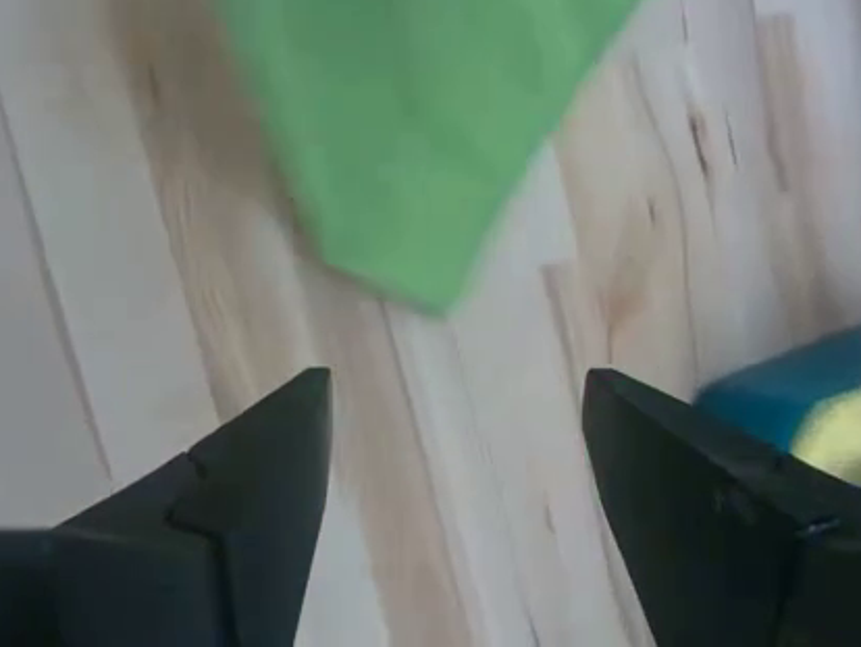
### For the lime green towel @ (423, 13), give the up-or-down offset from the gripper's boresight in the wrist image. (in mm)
Up 59 mm.

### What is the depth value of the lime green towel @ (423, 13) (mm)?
About 292 mm.

